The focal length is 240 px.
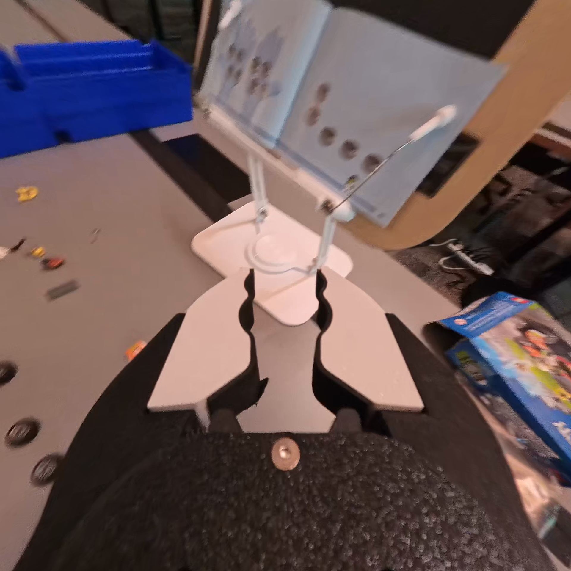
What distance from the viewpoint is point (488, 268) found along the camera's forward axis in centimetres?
133.3

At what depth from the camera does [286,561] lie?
0.122 feet

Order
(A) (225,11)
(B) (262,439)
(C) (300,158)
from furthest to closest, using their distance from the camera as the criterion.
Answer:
(A) (225,11), (C) (300,158), (B) (262,439)

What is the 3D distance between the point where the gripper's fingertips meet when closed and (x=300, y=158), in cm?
12.9

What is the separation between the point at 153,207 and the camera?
42.0 cm

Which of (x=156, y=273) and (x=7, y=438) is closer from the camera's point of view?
(x=7, y=438)

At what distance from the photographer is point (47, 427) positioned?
23.5cm

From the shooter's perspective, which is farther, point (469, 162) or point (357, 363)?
point (469, 162)

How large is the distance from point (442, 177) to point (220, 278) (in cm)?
28.5

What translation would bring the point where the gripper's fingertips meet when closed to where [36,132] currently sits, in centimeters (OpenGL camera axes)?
(-46.7, 27.8, -30.5)

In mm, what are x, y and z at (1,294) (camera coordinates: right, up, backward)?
(-361, -11, -304)

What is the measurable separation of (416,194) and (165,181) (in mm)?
458

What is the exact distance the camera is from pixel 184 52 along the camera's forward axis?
2928 millimetres

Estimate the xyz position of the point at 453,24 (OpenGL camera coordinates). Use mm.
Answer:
(99, 153, -140)

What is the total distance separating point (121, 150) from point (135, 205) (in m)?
0.185

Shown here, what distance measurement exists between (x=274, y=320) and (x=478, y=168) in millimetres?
253

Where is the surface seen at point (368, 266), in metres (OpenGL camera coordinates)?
(0.138, 0.033, -0.400)

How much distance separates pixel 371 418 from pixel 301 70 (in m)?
0.255

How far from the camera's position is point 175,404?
62 millimetres

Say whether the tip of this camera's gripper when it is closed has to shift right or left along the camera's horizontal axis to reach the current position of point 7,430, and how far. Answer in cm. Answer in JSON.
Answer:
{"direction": "left", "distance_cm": 26.7}

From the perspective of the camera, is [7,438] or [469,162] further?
[7,438]

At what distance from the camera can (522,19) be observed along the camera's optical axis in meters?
0.125

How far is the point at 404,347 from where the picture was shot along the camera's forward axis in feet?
0.258

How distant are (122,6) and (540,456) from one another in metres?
6.065

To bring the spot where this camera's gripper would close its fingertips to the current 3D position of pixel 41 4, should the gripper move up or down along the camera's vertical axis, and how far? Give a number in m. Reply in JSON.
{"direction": "up", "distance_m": 0.933}

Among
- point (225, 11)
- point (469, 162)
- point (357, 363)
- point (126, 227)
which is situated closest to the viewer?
point (357, 363)

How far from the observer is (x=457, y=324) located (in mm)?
308
